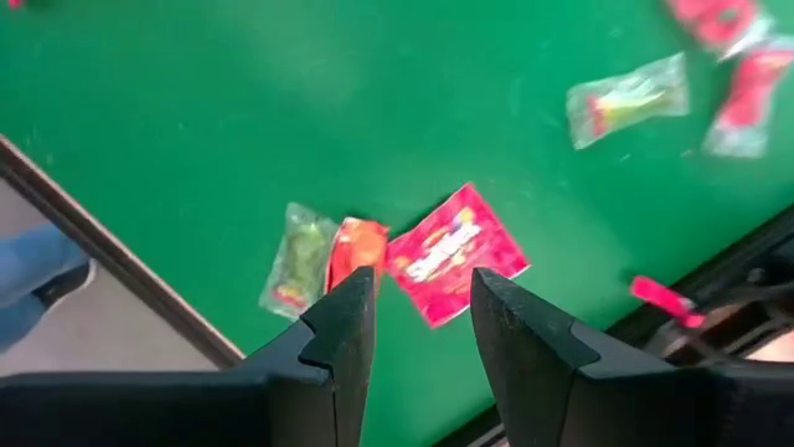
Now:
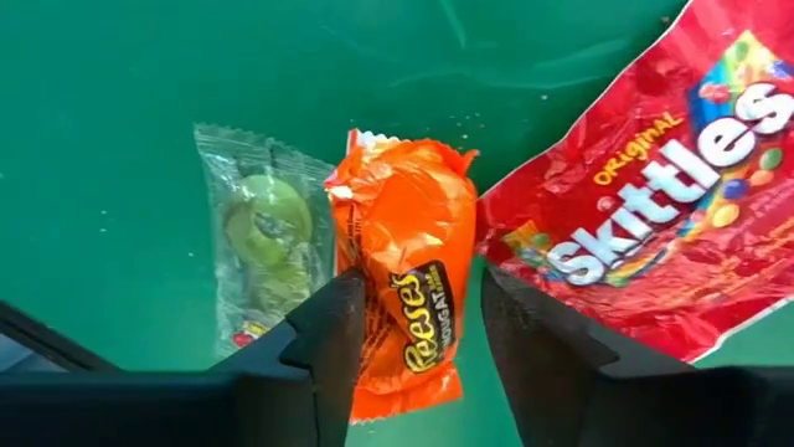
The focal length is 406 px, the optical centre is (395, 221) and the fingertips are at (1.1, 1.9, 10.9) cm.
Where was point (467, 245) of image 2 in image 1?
[382, 260]
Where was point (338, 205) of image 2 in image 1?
[341, 243]
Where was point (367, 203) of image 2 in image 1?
[352, 243]
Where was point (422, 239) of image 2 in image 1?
[368, 257]
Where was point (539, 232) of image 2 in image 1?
[406, 259]
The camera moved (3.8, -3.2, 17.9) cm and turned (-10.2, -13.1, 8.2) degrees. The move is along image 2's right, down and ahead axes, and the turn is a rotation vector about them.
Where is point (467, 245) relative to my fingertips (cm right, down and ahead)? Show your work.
Same point in image 1: (382, 260)
Lens distortion: small
Without the rotation = (382, 260) rotated by (10.2, 13.1, -8.2) degrees = (476, 182)
Shift in y = 182 − 245 = -63 px
Pixels from centre = 182 − 221 = -39 px
Depth = (focal length × move down − pixels from centre × move ahead) / shift = (406 × (-3.2) − (-39) × 17.9) / (-63) = (-1299.2 − (-698.1)) / (-63) = -601.1 / (-63) = 9.5 cm
Right of the camera = (x − centre x) × depth / focal length = (467 − 395) × 9.5 / 406 = 1.7 cm
Down from the camera = (y − centre y) × depth / focal length = (245 − 221) × 9.5 / 406 = 0.6 cm
From the fingertips = (right, down, depth) − fingertips = (1.7, 0.6, 9.5) − (1.1, 1.9, 10.9) = (0.6, -1.3, -1.4) cm
Would the fingertips close on that exact spot? maybe
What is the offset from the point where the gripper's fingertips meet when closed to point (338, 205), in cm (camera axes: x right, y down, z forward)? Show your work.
Same point in image 1: (341, 243)
Lens distortion: small
Without the rotation = (341, 243) rotated by (10.2, 13.1, -8.2) degrees = (433, 171)
Shift in x = 433 − 338 = 95 px
Pixels from centre = 433 − 395 = 38 px
Depth = (focal length × move right − pixels from centre × move ahead) / shift = (406 × 3.8 − 38 × 17.9) / 95 = (1542.8 − 680.2) / 95 = 862.6 / 95 = 9.1 cm
Right of the camera = (x − centre x) × depth / focal length = (338 − 395) × 9.1 / 406 = -1.3 cm
Down from the camera = (y − centre y) × depth / focal length = (205 − 221) × 9.1 / 406 = -0.4 cm
From the fingertips = (right, down, depth) − fingertips = (-1.3, -0.4, 9.1) − (1.1, 1.9, 10.9) = (-2.4, -2.3, -1.8) cm
Would the fingertips close on that exact spot? no
